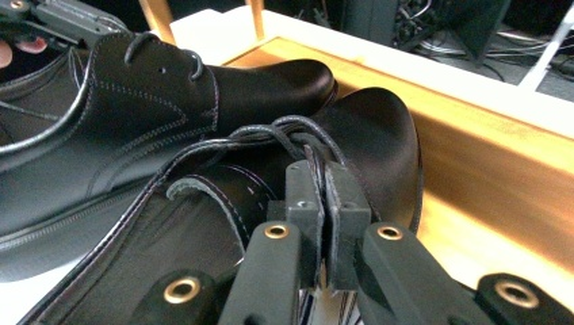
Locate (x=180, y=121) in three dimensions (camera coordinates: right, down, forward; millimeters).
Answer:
(-57, -22, 158)

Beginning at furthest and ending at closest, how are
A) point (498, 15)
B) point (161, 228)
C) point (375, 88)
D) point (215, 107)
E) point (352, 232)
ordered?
point (498, 15), point (375, 88), point (215, 107), point (161, 228), point (352, 232)

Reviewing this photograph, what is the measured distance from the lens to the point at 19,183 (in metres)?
0.129

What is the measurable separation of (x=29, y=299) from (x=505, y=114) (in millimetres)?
432

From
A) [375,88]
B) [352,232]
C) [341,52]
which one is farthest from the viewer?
[341,52]

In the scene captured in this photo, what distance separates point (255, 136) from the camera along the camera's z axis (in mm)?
133

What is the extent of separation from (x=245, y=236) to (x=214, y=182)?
0.87 inches

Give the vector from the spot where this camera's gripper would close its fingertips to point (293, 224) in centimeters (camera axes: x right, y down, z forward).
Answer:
(-0.7, 0.9, -3.8)

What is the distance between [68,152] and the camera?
0.133m

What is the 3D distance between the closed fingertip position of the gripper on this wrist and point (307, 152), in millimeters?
12

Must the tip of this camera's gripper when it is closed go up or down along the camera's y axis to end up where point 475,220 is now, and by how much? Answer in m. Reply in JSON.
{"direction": "down", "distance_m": 0.037}

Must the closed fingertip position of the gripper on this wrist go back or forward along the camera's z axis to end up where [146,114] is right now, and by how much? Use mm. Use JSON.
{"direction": "forward", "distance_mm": 34}

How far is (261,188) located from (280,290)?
58mm

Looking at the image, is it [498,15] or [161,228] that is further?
[498,15]

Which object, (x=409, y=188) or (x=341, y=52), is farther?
(x=341, y=52)

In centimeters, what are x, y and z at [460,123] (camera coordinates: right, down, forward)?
(17.2, -3.8, 28.9)

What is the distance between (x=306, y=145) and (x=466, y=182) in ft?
0.601

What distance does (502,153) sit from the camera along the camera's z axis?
25.9cm

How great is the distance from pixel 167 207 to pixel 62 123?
58 millimetres

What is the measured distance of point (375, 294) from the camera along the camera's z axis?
0.214 feet

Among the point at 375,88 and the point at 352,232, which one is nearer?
the point at 352,232

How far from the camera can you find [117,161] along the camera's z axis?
0.144 metres

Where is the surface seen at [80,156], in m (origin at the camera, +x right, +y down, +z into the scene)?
(-0.095, -0.003, 0.135)

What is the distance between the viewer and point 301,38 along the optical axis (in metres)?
0.440

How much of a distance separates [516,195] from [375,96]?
0.136 meters

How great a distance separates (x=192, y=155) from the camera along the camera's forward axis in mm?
128

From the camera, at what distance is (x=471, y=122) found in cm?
28.8
